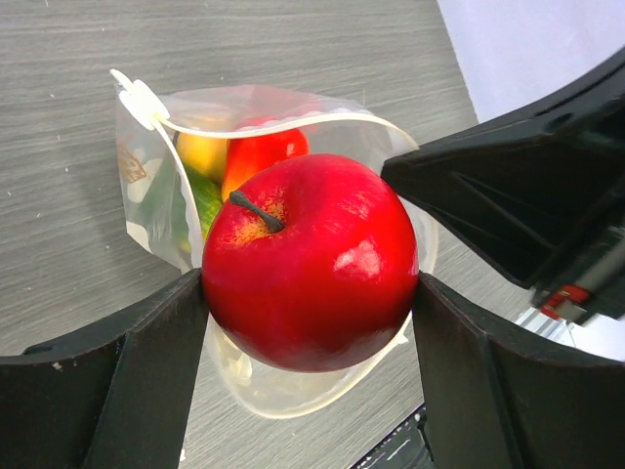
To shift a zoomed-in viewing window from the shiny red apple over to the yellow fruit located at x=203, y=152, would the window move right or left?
left

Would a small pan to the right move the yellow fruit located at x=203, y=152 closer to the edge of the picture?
yes

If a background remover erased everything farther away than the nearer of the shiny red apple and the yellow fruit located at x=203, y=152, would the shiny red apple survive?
yes

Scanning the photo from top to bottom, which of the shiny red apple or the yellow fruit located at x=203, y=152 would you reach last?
the shiny red apple

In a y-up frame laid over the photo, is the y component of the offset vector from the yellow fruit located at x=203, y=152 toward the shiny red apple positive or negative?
negative

